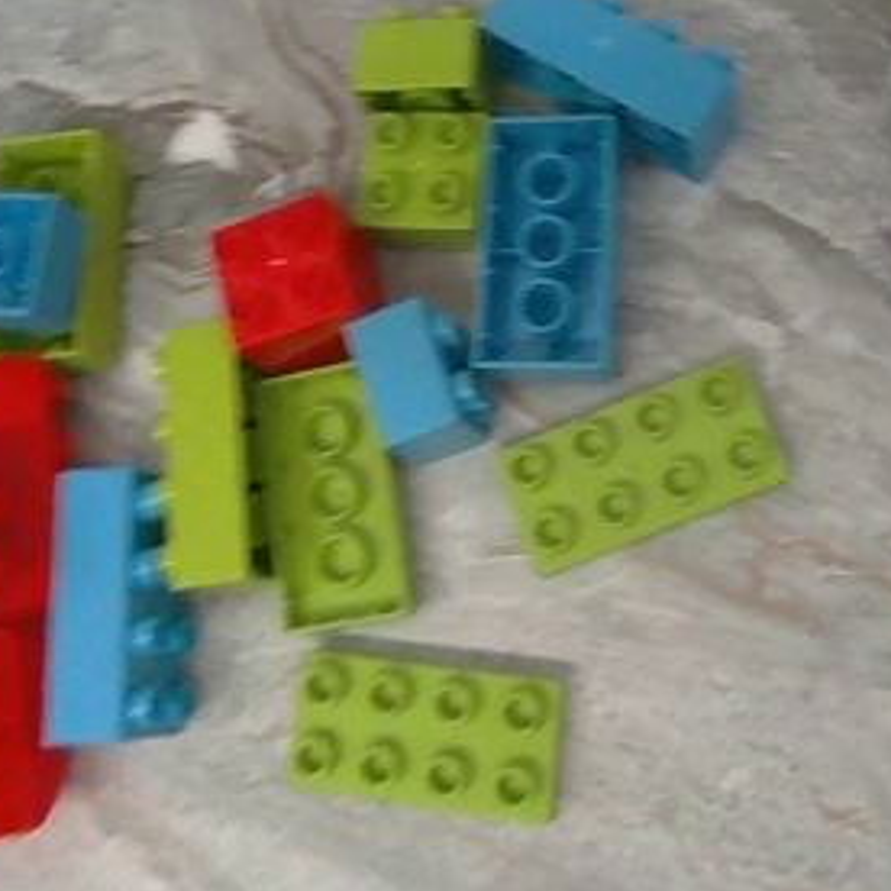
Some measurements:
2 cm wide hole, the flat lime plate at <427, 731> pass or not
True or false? false
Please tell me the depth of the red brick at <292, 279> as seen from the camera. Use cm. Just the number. 30.2
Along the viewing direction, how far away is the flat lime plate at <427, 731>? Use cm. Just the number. 29.2
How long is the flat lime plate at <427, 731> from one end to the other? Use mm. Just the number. 62
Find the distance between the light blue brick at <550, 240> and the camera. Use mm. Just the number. 314
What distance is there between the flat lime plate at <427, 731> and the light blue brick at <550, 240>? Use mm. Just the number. 120
